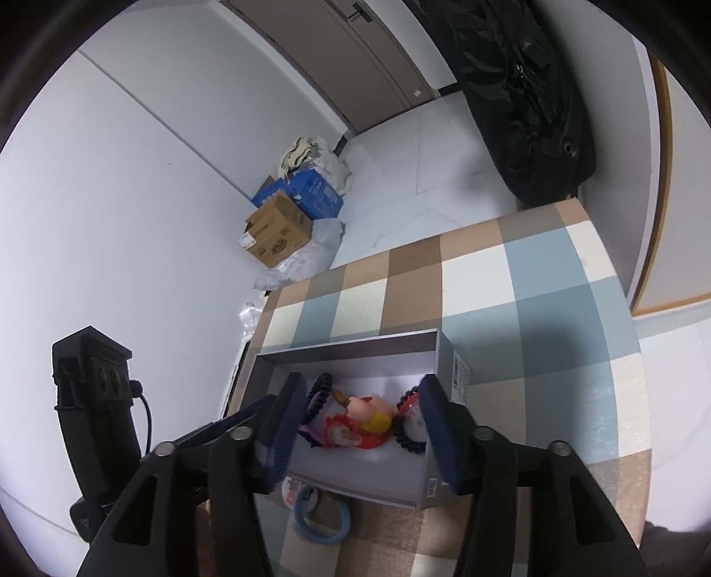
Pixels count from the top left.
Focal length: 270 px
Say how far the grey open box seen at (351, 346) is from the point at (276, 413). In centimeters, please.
10.4cm
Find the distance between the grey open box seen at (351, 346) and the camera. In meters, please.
0.186m
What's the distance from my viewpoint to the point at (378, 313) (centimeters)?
27.1cm
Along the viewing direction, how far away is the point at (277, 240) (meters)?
1.116m
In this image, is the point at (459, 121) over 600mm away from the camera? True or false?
True
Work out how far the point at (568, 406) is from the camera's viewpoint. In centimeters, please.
12.6cm
